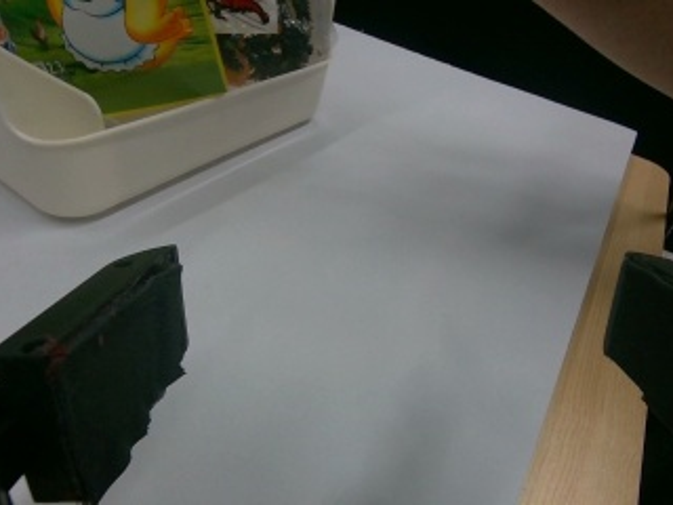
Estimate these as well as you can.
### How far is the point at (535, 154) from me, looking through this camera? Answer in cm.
~38.5 centimetres

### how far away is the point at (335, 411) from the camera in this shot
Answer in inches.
~7.0 inches

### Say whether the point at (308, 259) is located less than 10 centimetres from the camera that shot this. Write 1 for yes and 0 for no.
0

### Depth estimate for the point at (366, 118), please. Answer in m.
~0.382 metres

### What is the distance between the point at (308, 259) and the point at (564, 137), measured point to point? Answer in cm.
~31.7 centimetres

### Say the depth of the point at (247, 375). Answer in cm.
~18.4 centimetres

